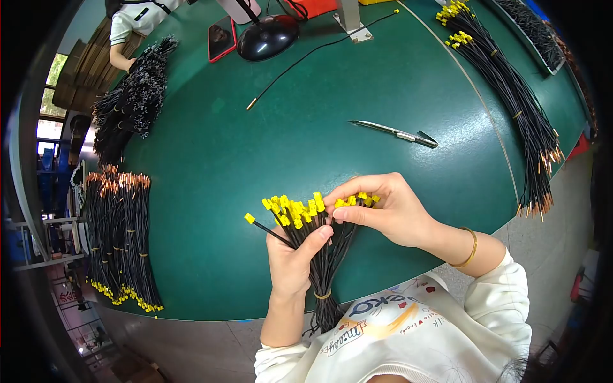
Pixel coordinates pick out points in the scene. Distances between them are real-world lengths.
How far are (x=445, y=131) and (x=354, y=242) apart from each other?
0.736 feet

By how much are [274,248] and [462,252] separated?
228 mm

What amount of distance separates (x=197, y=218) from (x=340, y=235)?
0.285 m

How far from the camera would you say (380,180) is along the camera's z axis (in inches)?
6.98

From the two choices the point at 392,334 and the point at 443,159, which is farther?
the point at 443,159

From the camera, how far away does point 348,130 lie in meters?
0.275

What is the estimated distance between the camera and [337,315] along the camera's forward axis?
0.284m

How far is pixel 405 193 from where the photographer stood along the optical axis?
17.2cm

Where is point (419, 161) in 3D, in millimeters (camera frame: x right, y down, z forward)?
(166, -51, 247)

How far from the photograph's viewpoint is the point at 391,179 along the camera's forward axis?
0.571 feet

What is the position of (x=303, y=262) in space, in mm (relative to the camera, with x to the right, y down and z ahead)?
(-2, 69, 198)

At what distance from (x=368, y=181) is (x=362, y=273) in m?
0.164

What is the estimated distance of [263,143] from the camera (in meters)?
0.308

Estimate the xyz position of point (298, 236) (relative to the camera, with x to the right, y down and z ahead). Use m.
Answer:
(-0.007, 0.041, 0.201)

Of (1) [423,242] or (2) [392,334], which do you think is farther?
(2) [392,334]

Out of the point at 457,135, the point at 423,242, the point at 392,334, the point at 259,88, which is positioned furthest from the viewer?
the point at 259,88

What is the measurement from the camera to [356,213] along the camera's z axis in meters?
0.181

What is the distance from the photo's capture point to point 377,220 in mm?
174

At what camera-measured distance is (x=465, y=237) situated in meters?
0.176

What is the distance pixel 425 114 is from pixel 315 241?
0.250 m

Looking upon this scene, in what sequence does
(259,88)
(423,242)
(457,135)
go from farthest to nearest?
(259,88), (457,135), (423,242)

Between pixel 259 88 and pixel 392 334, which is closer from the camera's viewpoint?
pixel 392 334

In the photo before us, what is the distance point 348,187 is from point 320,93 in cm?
18.5
